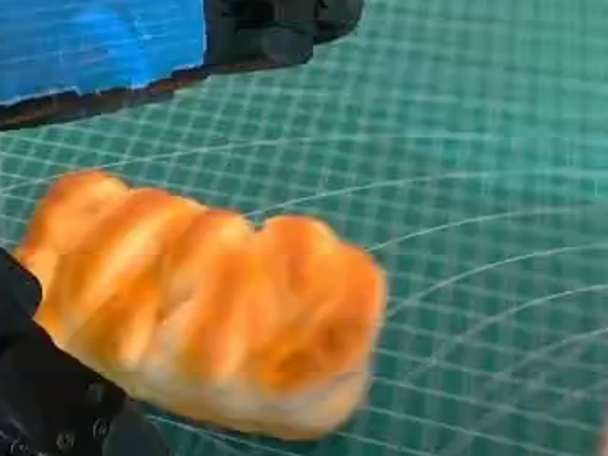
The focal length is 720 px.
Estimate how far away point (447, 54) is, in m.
0.30
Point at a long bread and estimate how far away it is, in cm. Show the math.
Pixel: (202, 326)
Opposite edges: (171, 413), (215, 209)
Size in pixels = sqrt((215 - 171)^2 + (413 - 209)^2) = 209 px
Actual size: about 5.9 cm
Depth = focal length * actual size / size in pixels = 720 * 5.9 / 209 = 20.3 cm
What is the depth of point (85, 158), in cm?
28.1
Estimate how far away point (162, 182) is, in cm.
27.0
